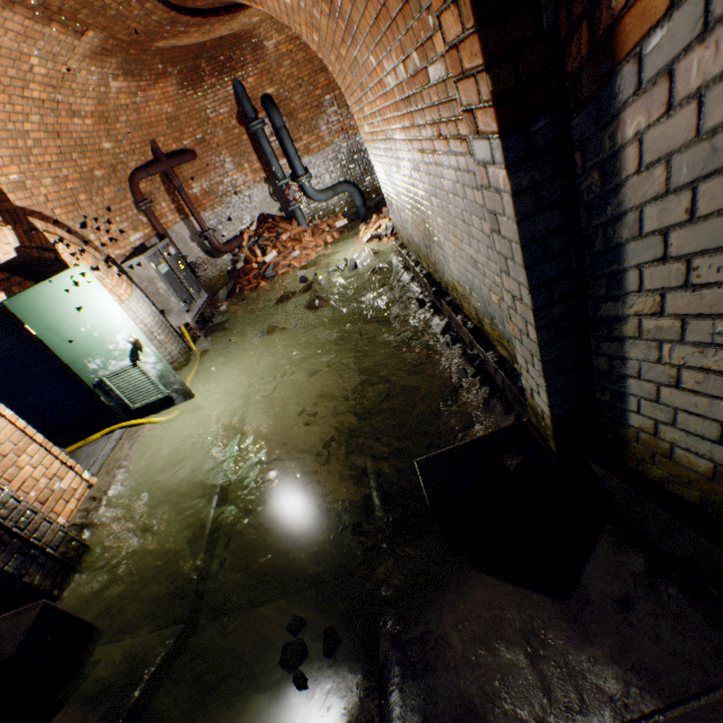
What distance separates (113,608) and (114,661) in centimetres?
53

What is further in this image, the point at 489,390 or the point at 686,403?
the point at 489,390

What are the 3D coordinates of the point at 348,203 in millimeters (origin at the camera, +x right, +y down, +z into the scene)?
(-376, -4560, 10461)

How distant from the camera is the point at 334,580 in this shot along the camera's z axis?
2781mm

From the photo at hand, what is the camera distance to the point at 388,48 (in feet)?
7.84

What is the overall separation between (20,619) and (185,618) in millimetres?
1050

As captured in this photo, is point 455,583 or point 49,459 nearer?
point 455,583

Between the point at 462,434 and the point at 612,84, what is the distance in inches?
98.7

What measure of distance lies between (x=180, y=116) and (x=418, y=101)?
7512mm

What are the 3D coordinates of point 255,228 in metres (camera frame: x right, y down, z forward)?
(-2.77, -3.49, 9.49)

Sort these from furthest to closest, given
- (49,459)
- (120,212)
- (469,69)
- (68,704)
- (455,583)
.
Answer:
1. (120,212)
2. (49,459)
3. (68,704)
4. (455,583)
5. (469,69)

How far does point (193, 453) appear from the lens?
4590 mm

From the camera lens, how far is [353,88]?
4332mm

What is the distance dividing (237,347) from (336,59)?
4.39 metres

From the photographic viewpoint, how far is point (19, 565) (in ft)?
9.70

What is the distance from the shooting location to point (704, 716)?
1008 mm

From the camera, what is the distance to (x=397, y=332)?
16.1 ft

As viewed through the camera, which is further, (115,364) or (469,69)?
(115,364)

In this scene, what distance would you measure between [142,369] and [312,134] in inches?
305

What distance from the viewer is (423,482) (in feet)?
6.86

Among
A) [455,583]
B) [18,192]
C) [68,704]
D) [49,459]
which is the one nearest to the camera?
[455,583]

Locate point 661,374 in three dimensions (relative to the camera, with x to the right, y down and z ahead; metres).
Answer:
(1.00, 0.04, 1.20)

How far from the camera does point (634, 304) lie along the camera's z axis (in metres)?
1.19
